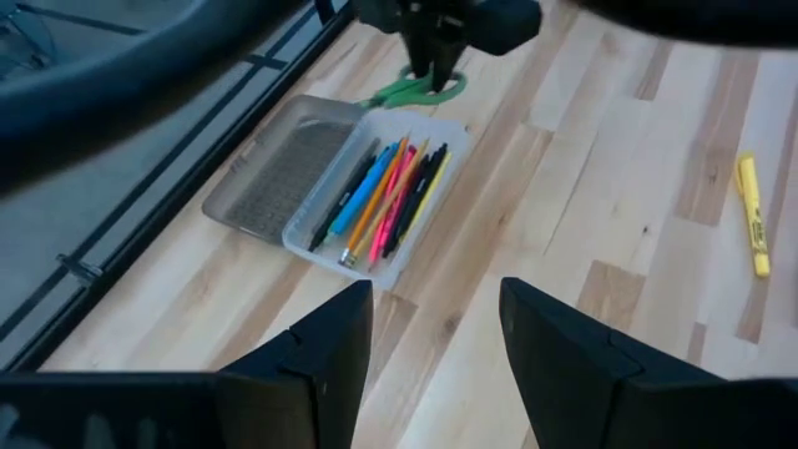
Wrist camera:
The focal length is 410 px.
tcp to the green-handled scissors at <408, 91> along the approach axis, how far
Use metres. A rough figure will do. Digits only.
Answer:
0.33
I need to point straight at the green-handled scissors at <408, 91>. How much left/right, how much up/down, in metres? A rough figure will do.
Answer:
left 0.01, then up 0.05
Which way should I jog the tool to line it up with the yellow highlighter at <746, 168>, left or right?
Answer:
right
